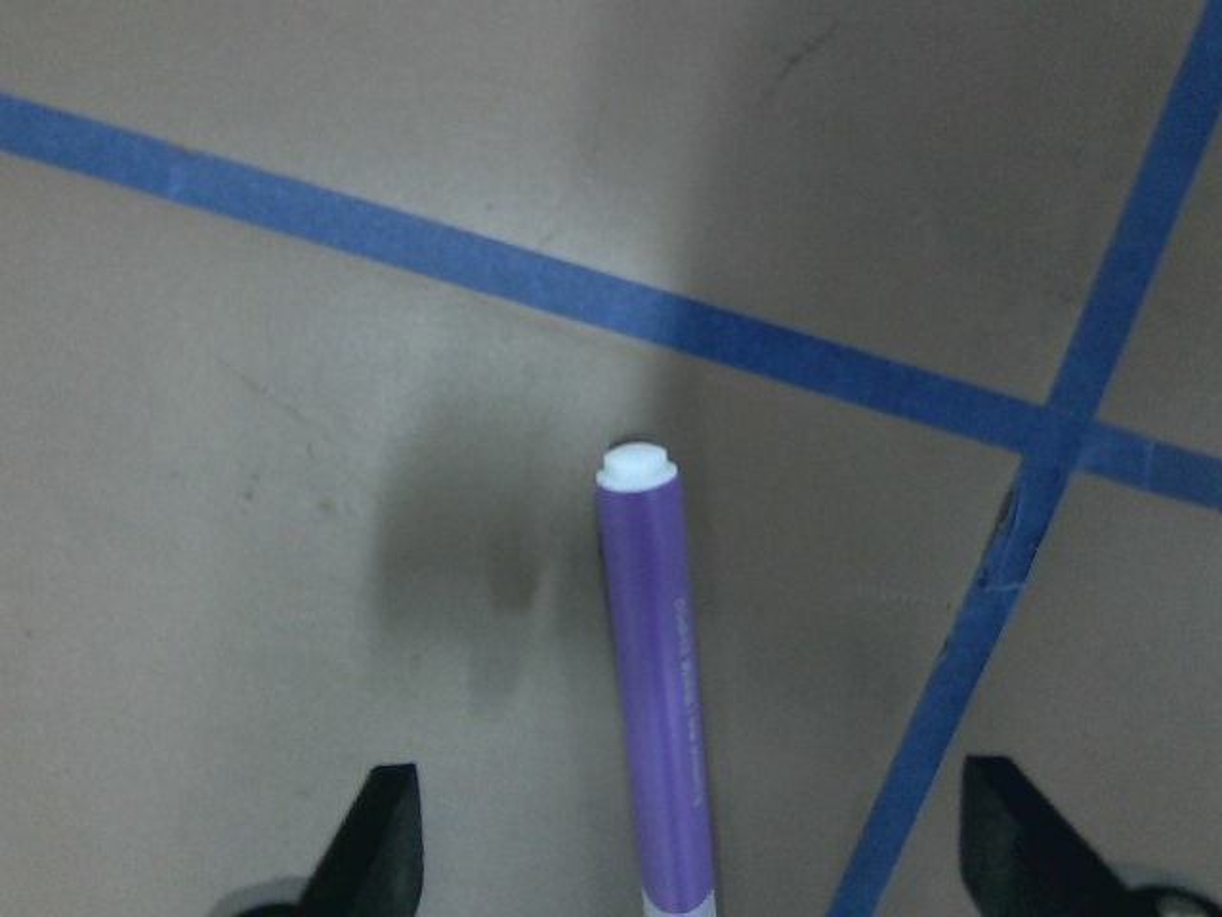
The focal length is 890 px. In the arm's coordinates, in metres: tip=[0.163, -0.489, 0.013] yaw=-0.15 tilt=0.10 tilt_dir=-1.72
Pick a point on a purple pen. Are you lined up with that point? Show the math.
Purple pen: at (638, 478)
Spot straight below the gripper: (678, 726)
Offset right in the picture ≈ -0.007 m
Offset up in the picture ≈ 0.052 m
Picture right, in the arm's axes = (cos(yaw), sin(yaw)) = (cos(-0.15), sin(-0.15)) = (0.989, -0.149)
Picture up, in the arm's axes = (-sin(yaw), cos(yaw)) = (0.149, 0.989)
Move = offset right · picture right + offset up · picture up = -0.007 · (0.989, -0.149) + 0.052 · (0.149, 0.989) = (0.001, 0.052) m
Goal = tip + move = (0.163, -0.489) + (0.001, 0.052) = (0.164, -0.437) m
Distance to move = √(0.001² + 0.052²) = 0.052 m
Lined up (within 0.02 m)? 0.052 ≥ 0.02, so no
